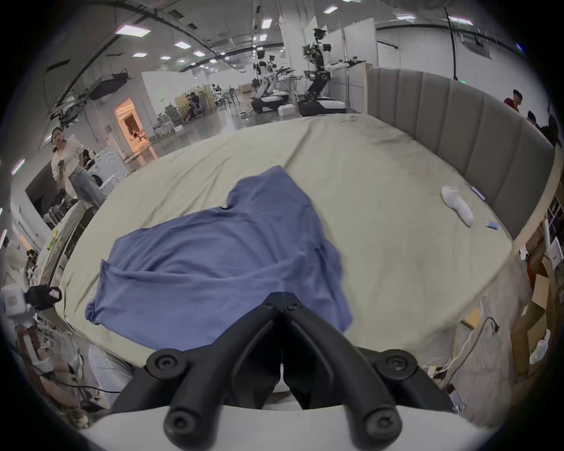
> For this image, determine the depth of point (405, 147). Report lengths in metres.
0.511 metres
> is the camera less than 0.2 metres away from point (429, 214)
Nope
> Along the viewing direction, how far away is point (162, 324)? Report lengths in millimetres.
214 millimetres
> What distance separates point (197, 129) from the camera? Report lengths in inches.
145.0 inches
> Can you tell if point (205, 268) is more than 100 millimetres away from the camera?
Yep
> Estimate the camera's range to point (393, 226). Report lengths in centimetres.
29.1 centimetres
